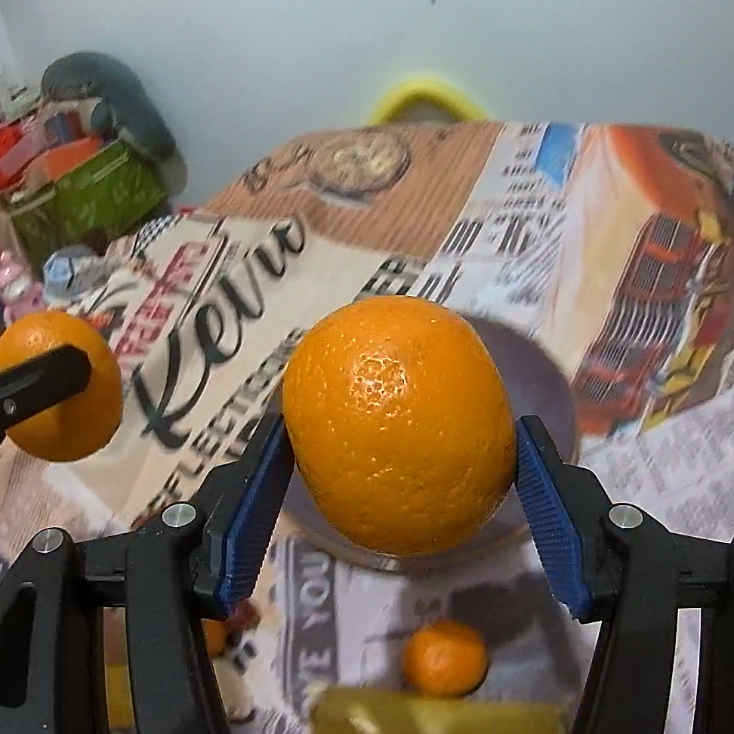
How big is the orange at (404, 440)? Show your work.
Actual size ≈ 6.3 cm
Endpoints: (364, 299), (436, 551)
Size in the image = √((436 - 364)² + (551 - 299)²) = 262 px
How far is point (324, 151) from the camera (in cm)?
56.9
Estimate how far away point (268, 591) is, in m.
0.212
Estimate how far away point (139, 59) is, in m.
1.260
